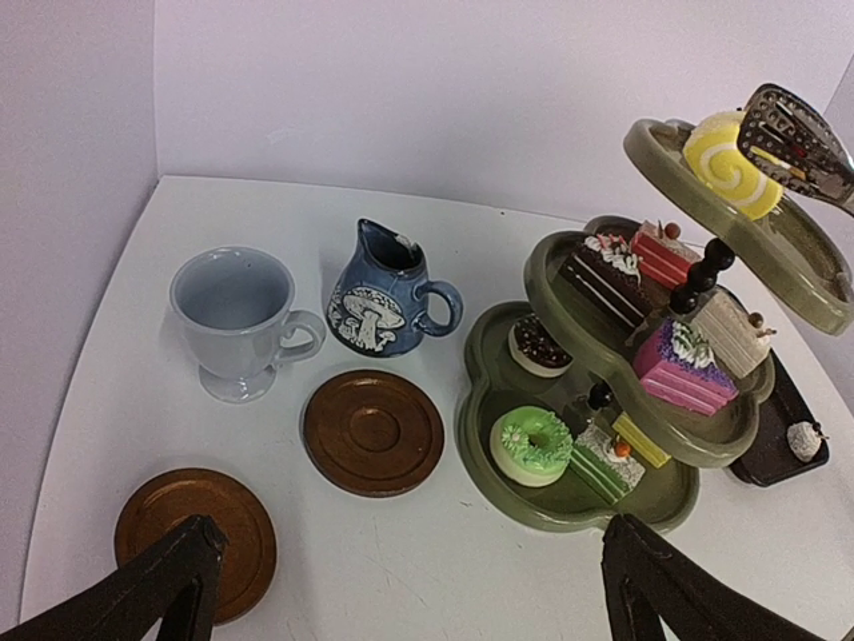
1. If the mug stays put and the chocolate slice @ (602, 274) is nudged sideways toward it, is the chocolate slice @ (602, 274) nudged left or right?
left
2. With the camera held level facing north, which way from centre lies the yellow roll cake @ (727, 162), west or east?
east
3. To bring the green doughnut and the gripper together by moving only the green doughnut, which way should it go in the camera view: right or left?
left
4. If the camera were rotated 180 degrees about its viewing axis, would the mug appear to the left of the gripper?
no
